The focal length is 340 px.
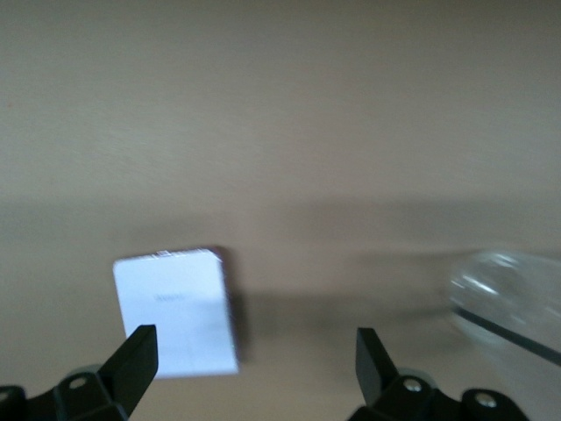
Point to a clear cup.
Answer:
(508, 298)

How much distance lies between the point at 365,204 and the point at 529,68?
5.26 inches

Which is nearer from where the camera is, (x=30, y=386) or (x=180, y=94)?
(x=180, y=94)

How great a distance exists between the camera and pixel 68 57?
0.231 metres

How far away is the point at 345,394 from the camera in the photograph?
242 millimetres

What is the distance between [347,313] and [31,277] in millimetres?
232

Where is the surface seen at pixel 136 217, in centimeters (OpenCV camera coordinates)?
(-10.4, 0.4, 23.9)

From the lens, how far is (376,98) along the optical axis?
0.221m

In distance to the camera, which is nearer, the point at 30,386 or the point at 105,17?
the point at 105,17

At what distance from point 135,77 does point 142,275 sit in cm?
13.4

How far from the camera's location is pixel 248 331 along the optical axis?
9.55 inches

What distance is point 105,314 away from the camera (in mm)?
248

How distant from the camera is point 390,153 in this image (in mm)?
223

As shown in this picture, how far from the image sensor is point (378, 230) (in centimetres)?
22.9

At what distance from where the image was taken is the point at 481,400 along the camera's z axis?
9.5 cm

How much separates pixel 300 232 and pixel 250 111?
88 mm

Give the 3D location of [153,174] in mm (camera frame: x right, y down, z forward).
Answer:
(-89, -26, 235)
